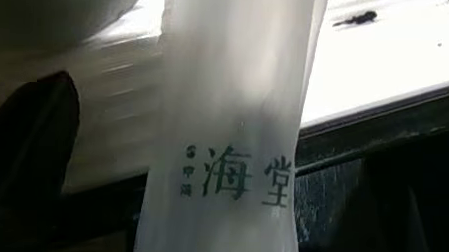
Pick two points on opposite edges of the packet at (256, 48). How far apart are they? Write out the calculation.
Actual size: about 3.0 cm
Edges: (161, 40), (313, 54)
Apparent size = sqrt((313 - 161)^2 + (54 - 40)^2) = 153 px
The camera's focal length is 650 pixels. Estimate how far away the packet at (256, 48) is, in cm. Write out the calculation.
Depth = focal length * actual size / apparent size = 650 * 3.0 / 153 = 12.7 cm
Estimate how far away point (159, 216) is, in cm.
11.7
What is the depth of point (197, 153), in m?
0.12
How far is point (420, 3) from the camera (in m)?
0.15
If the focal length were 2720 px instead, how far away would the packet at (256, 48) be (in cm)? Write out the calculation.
Depth = focal length * actual size / apparent size = 2720 * 3.0 / 153 = 53.3 cm
